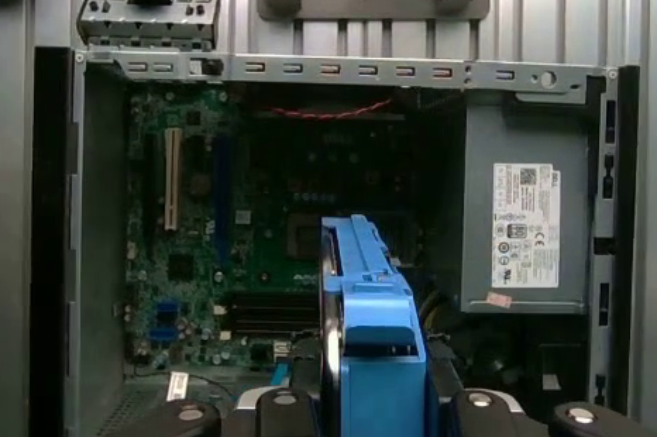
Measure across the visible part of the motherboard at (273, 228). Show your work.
Physical size ≈ 24.7 cm
Edge pixels: (127, 227), (418, 229)
Size in the image = √((418 - 127)² + (229 - 227)²) = 291 px
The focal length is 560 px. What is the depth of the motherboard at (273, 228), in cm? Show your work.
Distance = focal length × physical size / size in the image = 560 × 24.7 / 291 = 47.5 cm
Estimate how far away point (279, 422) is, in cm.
10.3
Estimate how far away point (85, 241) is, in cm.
33.9
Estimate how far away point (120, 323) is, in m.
0.472
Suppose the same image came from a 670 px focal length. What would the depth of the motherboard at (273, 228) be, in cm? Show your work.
Distance = focal length × physical size / size in the image = 670 × 24.7 / 291 = 56.9 cm
